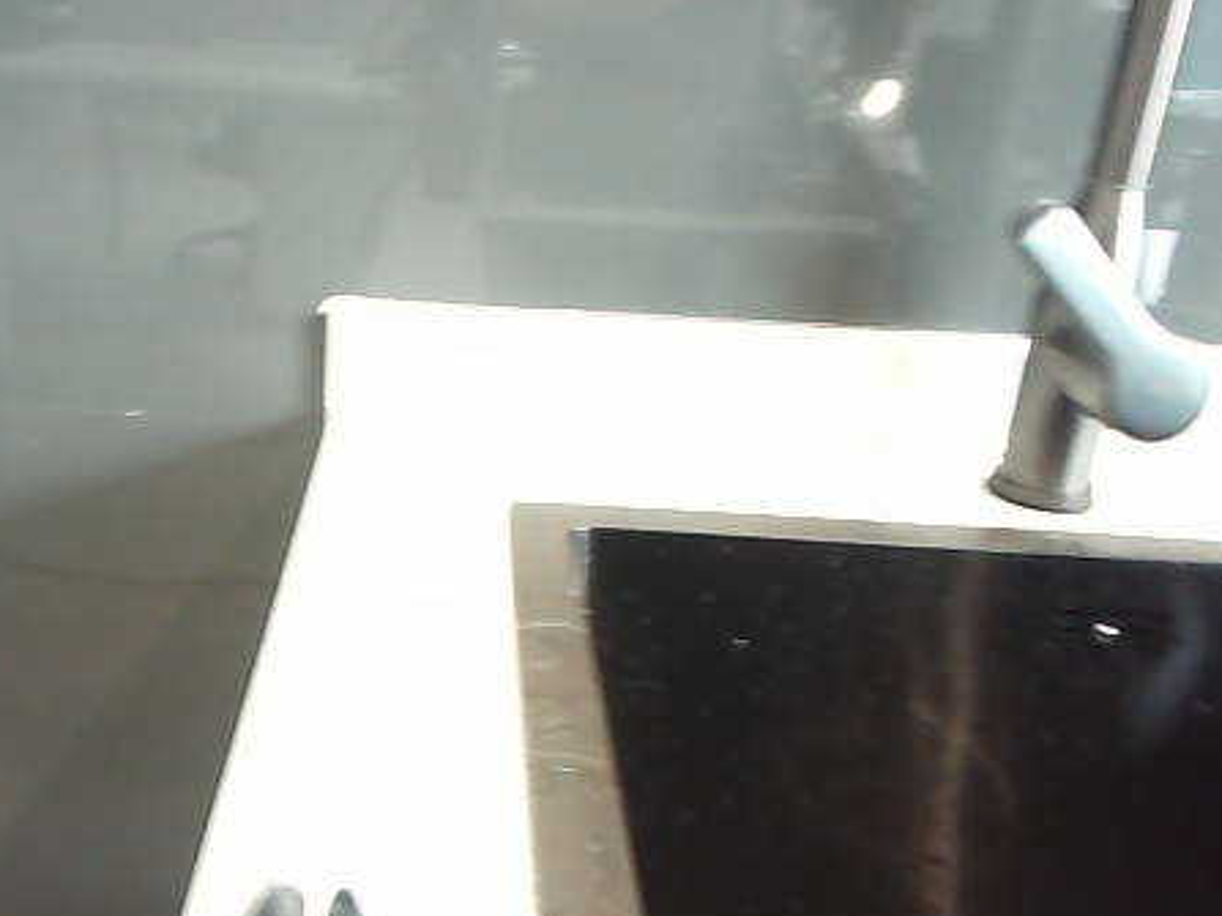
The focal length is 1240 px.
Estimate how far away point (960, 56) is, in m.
0.577
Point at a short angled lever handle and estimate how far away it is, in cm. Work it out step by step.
Location: (1116, 362)
Edge pixels: (1017, 240), (1180, 428)
Size in the image = sqrt((1180 - 1017)**2 + (428 - 240)**2) = 249 px
Real size ~ 9.9 cm
Depth = focal length * real size / size in the image = 1240 * 9.9 / 249 = 49.3 cm
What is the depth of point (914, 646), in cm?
51.2
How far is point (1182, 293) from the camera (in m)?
0.615
